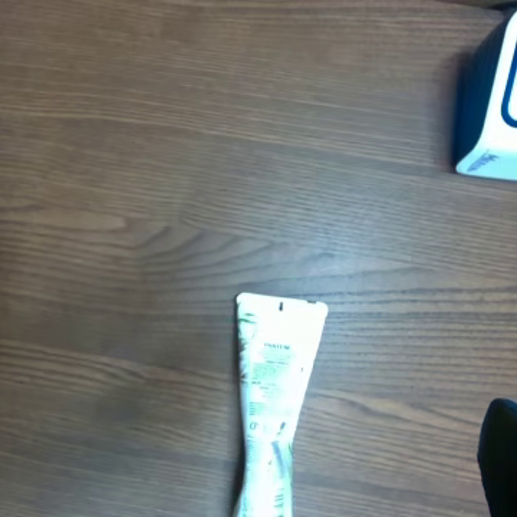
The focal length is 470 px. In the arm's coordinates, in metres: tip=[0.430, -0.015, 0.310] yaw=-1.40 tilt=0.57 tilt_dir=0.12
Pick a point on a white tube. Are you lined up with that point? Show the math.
White tube: pixel (279, 322)
Spot straight below the gripper: (214, 338)
Error right in the picture ~ 0.053 m
Error up in the picture ~ 0.015 m
Picture right, in the arm's axes = (cos(yaw), sin(yaw)) = (cos(-1.40), sin(-1.40)) = (0.170, -0.985)
Picture up, in the arm's axes = (-sin(yaw), cos(yaw)) = (0.985, 0.170)
Move = error right * picture right + error up * picture up = 0.053 * (0.170, -0.985) + 0.015 * (0.985, 0.170) = (0.024, -0.050) m
Goal = tip + move = (0.430, -0.015) + (0.024, -0.050) = (0.454, -0.065) m
Length of the move = sqrt(0.024**2 + (-0.050)**2) = 0.055 m
Lined up (within 0.02 m)? 0.055 >= 0.02, so no
